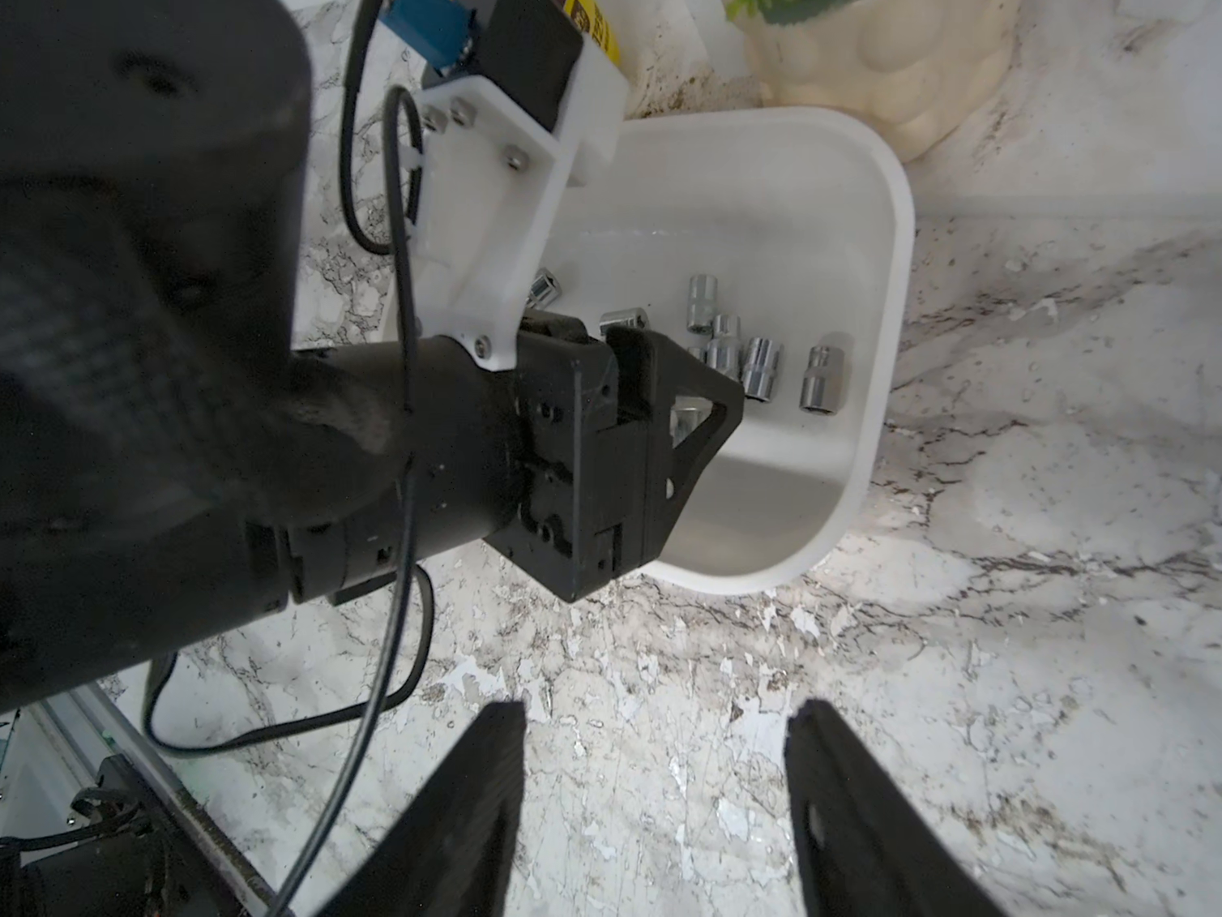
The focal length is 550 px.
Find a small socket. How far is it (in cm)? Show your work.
Location: (704, 286)
Endpoints: (702, 274), (702, 334)
Size in pixels = 334 - 274 = 60 px
Real size ~ 2.8 cm
Depth = focal length * real size / size in pixels = 550 * 2.8 / 60 = 25.7 cm
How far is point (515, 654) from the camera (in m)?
0.290
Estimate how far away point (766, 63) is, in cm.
19.7
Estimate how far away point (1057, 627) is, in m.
0.191
